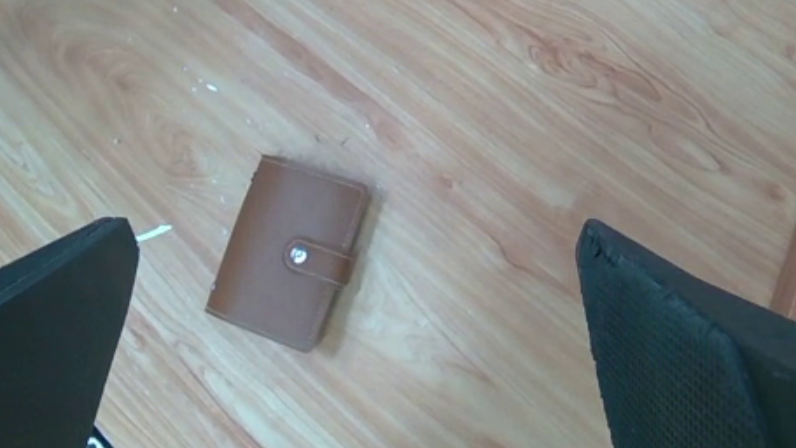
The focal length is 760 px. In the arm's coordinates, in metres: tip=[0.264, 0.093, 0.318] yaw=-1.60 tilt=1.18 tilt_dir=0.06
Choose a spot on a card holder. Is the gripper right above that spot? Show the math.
Card holder: at (289, 252)
Going straight down, the gripper lands at: (485, 324)
Error right in the image ≈ -0.112 m
Error up in the image ≈ 0.041 m
Image right, in the arm's axes = (cos(yaw), sin(yaw)) = (cos(-1.60), sin(-1.60)) = (-0.029, -1.000)
Image up, in the arm's axes = (-sin(yaw), cos(yaw)) = (1.000, -0.029)
Move = error right × image right + error up × image up = -0.112 × (-0.029, -1.000) + 0.041 × (1.000, -0.029) = (0.044, 0.111) m
New position = tip + move = (0.264, 0.093) + (0.044, 0.111) = (0.308, 0.204) m
Length of the move = √(0.044² + 0.111²) = 0.119 m
Lined up (within 0.02 m)? 0.119 ≥ 0.02, so no
